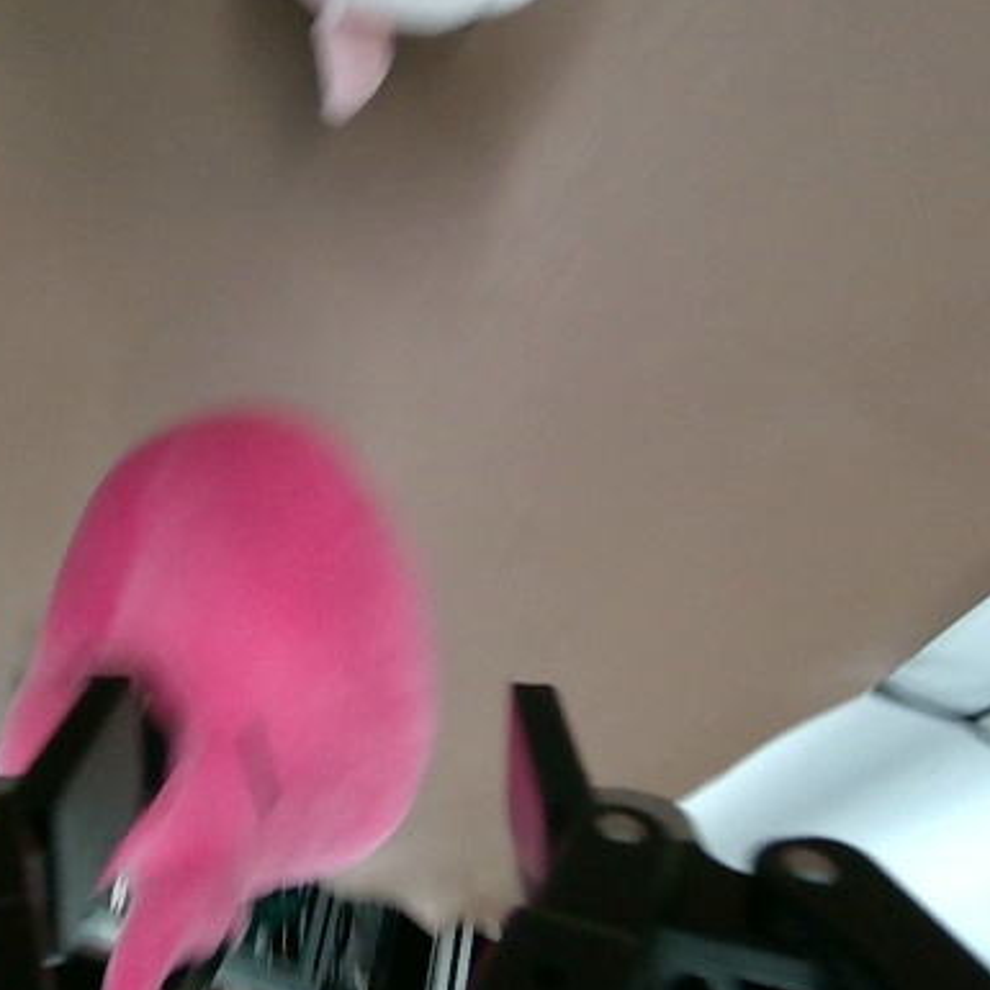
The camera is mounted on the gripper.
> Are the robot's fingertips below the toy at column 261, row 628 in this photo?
yes
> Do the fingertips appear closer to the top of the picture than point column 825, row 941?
yes
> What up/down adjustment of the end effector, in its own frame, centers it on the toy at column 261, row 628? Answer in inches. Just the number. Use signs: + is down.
-0.8
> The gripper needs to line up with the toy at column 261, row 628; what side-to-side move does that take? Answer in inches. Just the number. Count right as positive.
-0.4
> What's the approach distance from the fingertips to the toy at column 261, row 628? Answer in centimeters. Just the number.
1.1
